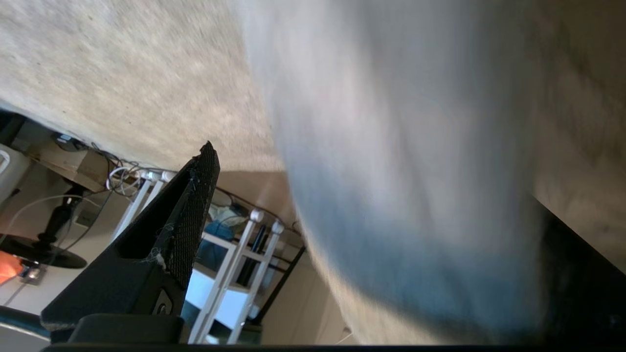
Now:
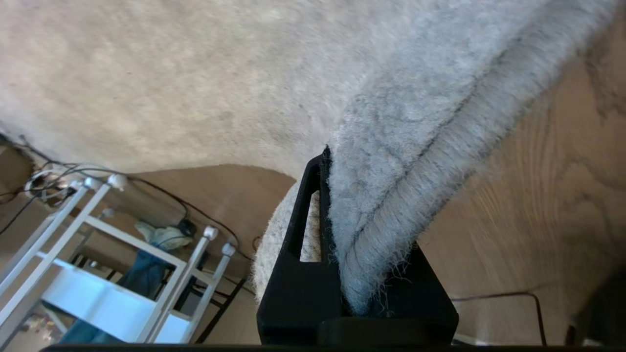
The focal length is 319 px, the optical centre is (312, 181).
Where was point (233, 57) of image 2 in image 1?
[190, 98]
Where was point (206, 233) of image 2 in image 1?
[252, 217]
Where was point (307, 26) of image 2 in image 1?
[231, 75]
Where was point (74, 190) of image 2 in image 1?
[144, 181]
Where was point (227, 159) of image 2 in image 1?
[237, 168]
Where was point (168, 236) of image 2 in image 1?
[227, 215]
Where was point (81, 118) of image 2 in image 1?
[119, 134]
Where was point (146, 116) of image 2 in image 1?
[159, 135]
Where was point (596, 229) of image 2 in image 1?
out of view
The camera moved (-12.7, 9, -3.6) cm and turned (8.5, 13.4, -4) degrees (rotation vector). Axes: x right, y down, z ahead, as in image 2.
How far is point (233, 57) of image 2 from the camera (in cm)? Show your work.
Match in image 1: (190, 98)
Lens distortion: small
With the camera's turn undone = (190, 98) rotated by (-8.5, -13.4, 4) degrees = (105, 128)
Disparity in x = 105 − 233 = -128 px
Pixels from centre = 105 − 312 = -207 px
Depth = (focal length × move right − pixels from centre × move ahead) / disparity = (319 × (-12.7) − (-207) × (-3.6)) / (-128) = (-4051.3 − 745.2) / (-128) = -4796.5 / (-128) = 37.5 cm
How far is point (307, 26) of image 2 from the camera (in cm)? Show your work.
Match in image 1: (231, 75)
Lens distortion: small
With the camera's turn undone = (231, 75) rotated by (-8.5, -13.4, 4) degrees = (157, 110)
Disparity in x = 157 − 307 = -150 px
Pixels from centre = 157 − 312 = -155 px
Depth = (focal length × move right − pixels from centre × move ahead) / disparity = (319 × (-12.7) − (-155) × (-3.6)) / (-150) = (-4051.3 − 558) / (-150) = -4609.3 / (-150) = 30.7 cm
